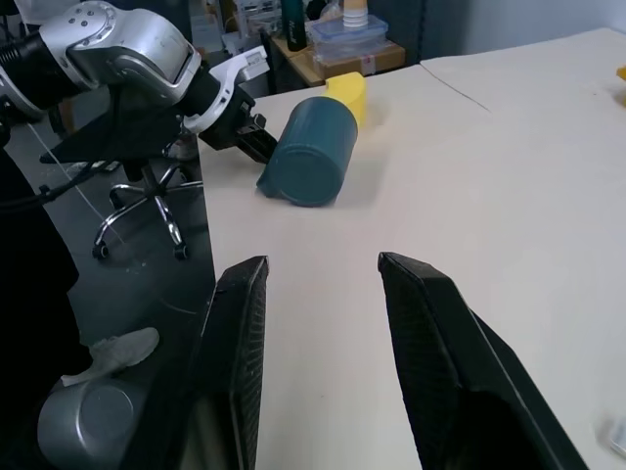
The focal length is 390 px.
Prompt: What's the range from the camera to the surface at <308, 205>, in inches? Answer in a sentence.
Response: Seen from the camera, the surface at <308, 205> lies at a depth of 15.2 inches.

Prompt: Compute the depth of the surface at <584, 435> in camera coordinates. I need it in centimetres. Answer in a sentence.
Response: From the viewpoint of this photo, the surface at <584, 435> is 20.9 centimetres away.

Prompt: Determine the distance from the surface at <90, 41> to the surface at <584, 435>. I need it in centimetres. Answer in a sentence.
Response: The distance separating the surface at <90, 41> and the surface at <584, 435> is roughly 42.3 centimetres.

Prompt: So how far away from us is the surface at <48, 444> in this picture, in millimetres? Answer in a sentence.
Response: The depth of the surface at <48, 444> is 339 millimetres.

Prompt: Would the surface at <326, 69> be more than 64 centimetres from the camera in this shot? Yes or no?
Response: yes

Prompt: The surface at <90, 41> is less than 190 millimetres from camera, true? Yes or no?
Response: no

